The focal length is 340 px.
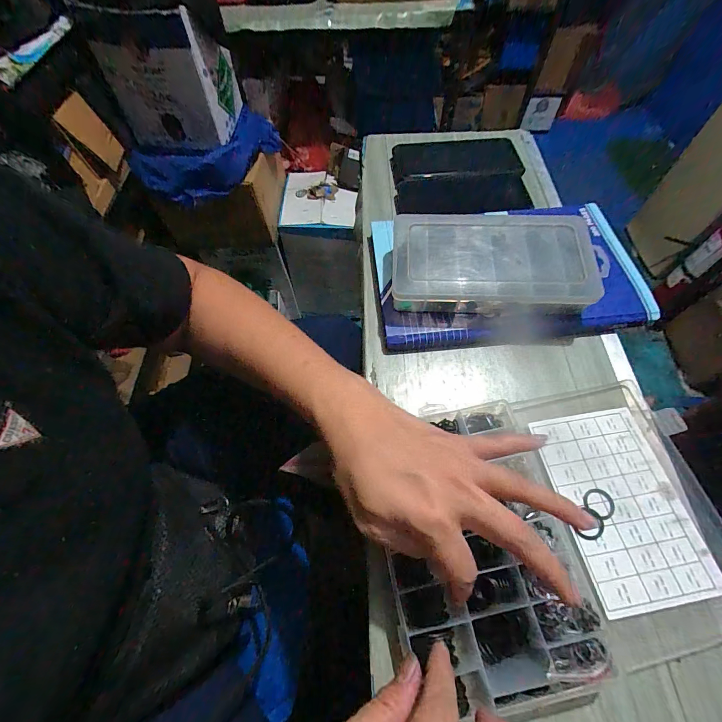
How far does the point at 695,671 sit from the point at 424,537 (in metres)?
0.23

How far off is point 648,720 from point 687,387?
4.422ft

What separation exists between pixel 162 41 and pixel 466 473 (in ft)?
2.92

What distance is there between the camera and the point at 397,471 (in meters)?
0.20

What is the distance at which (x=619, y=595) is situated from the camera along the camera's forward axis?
24.3 cm

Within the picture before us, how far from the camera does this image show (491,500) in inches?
7.51

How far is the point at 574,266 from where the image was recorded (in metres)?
0.34

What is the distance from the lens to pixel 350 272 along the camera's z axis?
1.11 m

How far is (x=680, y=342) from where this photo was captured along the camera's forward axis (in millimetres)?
1202

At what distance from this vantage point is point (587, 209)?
1.373 ft

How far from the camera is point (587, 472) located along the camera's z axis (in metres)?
0.29

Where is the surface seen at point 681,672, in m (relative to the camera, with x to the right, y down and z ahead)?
(0.221, 0.215, 0.225)

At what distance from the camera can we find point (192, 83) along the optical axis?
0.70 m

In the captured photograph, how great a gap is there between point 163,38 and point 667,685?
3.507ft

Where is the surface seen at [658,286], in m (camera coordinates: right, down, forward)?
(1.130, -0.278, 1.286)

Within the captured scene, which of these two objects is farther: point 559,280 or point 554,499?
point 559,280

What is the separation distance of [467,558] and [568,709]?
14.9cm

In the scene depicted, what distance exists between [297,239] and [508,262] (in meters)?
0.84

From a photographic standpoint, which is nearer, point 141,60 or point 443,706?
point 443,706

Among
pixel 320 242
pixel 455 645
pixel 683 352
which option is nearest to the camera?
pixel 455 645

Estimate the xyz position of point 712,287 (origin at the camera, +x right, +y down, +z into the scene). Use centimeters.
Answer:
(116.4, -24.0, 112.1)

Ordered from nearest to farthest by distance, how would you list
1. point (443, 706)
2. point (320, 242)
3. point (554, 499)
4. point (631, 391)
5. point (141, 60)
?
point (443, 706) → point (554, 499) → point (631, 391) → point (141, 60) → point (320, 242)
